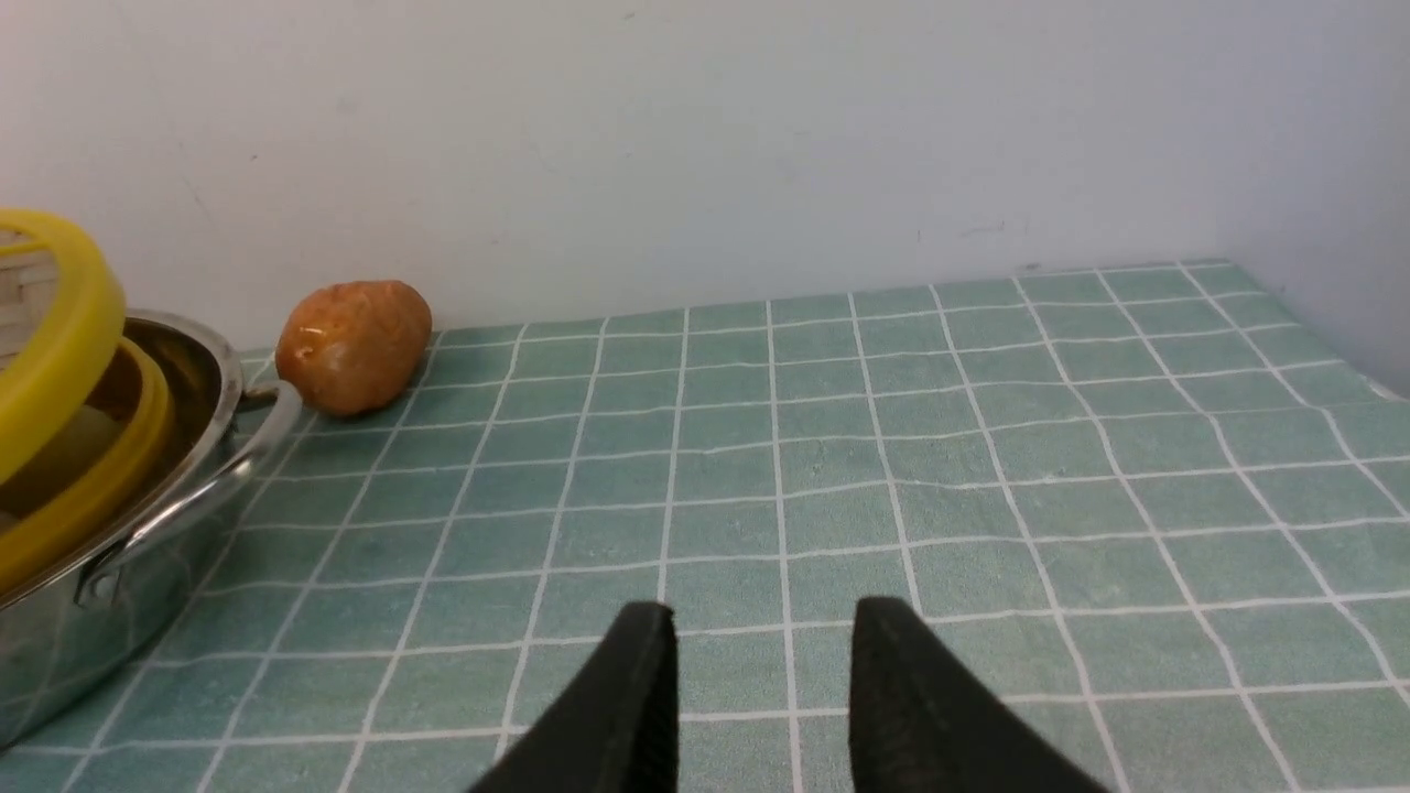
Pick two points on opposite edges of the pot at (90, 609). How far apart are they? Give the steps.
True span ≈ 16.3 cm
Opposite edges: (51, 716), (225, 341)
Span in pixels = sqrt((225 - 51)^2 + (716 - 341)^2) = 413 px
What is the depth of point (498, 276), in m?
0.595
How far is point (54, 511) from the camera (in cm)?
33.7
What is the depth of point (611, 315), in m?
0.608
